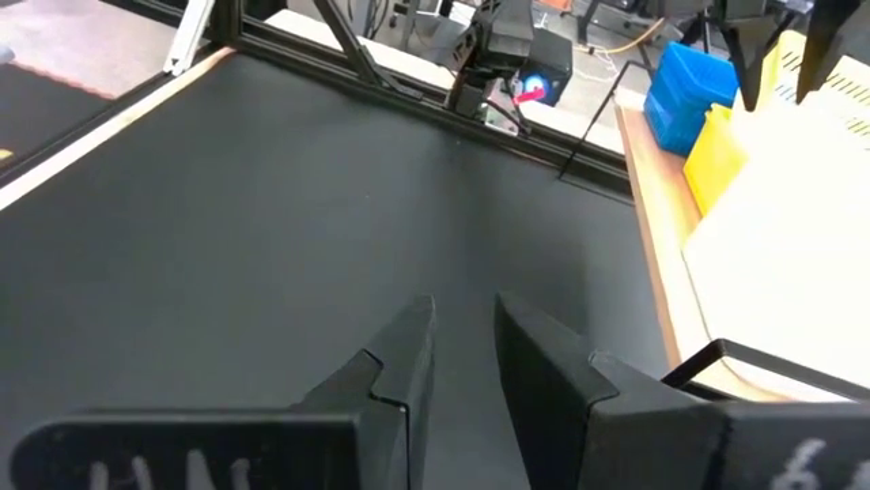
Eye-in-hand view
Operator: How would the gripper need to translate, in its own coordinates, for its tips to touch the blue basket @ 689,83 (cm)? Tell me briefly.
Robot: 22.6cm right, 5.2cm up and 33.5cm forward.
Operator: Which way, up or down in its own camera frame, should the end effector shift to point directly at the top yellow basket @ 847,86? Tell me briefly.
Robot: Up.
Operator: Depth reading at the top yellow basket @ 847,86 (cm)? Answer in a sentence.
Robot: The camera is 29.0cm from the top yellow basket @ 847,86.
Operator: Tell me which way, left or right, the TCP should go for the top yellow basket @ 847,86. Tell me briefly.
Robot: Right.
